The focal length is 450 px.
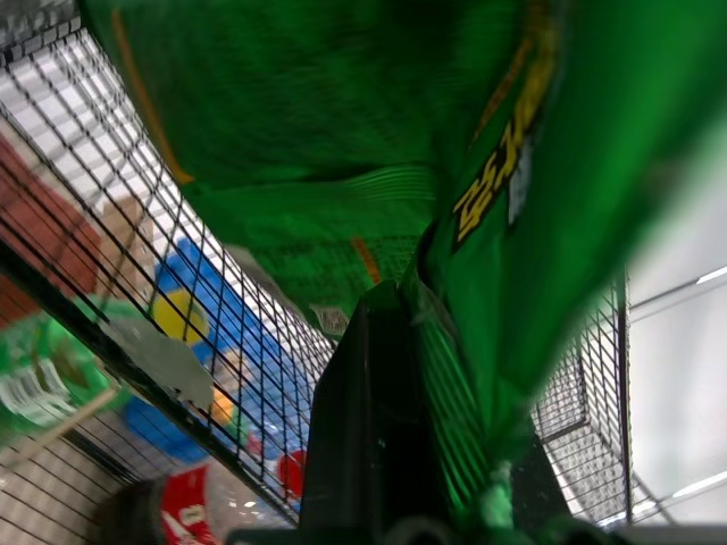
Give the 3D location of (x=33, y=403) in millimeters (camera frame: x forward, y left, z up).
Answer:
(207, 155, -61)

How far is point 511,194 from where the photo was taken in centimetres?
7.3

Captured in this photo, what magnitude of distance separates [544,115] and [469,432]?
4.9cm

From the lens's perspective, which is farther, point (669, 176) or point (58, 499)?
point (58, 499)

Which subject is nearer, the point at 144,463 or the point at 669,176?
the point at 669,176

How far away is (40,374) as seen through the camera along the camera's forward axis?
0.667 ft

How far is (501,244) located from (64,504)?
35.8cm

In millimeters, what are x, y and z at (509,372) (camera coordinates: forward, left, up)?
(68, -22, -15)

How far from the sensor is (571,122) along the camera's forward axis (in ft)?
0.197

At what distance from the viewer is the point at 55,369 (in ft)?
0.667

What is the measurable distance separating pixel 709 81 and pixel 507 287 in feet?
0.117

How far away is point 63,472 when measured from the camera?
0.308 m

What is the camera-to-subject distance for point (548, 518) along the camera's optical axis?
61 mm

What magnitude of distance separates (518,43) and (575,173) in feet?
0.128

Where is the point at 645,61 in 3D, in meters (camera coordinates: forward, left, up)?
(0.051, -0.033, 0.025)

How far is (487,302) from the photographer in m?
0.074

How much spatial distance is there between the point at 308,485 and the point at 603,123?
0.209 ft

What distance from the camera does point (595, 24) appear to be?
5.7 cm

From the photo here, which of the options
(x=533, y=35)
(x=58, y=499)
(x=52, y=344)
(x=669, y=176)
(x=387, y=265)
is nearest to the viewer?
(x=669, y=176)

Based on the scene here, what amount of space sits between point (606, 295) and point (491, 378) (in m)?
0.021

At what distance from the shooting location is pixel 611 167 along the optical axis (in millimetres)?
56

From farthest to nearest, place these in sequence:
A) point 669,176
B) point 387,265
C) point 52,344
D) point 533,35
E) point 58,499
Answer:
point 58,499
point 52,344
point 387,265
point 533,35
point 669,176
